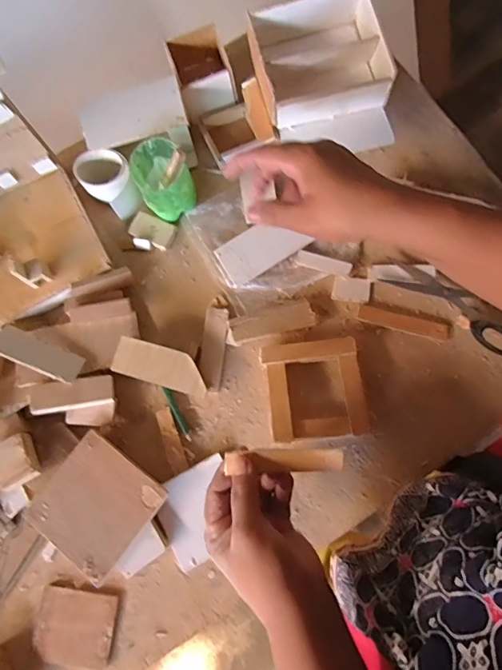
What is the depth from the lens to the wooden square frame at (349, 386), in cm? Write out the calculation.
Edge pixels: (268, 394), (363, 385)
Real span across the view: about 9.7 cm
Apparent span = sqrt((363 - 268)^2 + (394 - 385)^2) = 95 px
Focal length: about 460 px
Depth = focal length * real span / apparent span = 460 * 9.7 / 95 = 47.0 cm
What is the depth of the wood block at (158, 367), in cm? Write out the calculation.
Edge pixels: (112, 359), (206, 388)
Real span across the view: about 10.2 cm
Apparent span = sqrt((206 - 112)^2 + (388 - 359)^2) = 98 px
Depth = focal length * real span / apparent span = 460 * 10.2 / 98 = 47.9 cm
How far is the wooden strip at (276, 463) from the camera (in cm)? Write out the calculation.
Edge pixels: (223, 463), (344, 458)
Real span across the view: about 10.0 cm
Apparent span = sqrt((344 - 223)^2 + (463 - 458)^2) = 121 px
Depth = focal length * real span / apparent span = 460 * 10.0 / 121 = 38.0 cm
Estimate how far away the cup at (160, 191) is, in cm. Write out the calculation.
Edge pixels: (143, 141), (180, 219)
Real span across the view: about 9.3 cm
Apparent span = sqrt((180 - 143)^2 + (219 - 141)^2) = 86 px
Depth = focal length * real span / apparent span = 460 * 9.3 / 86 = 49.7 cm
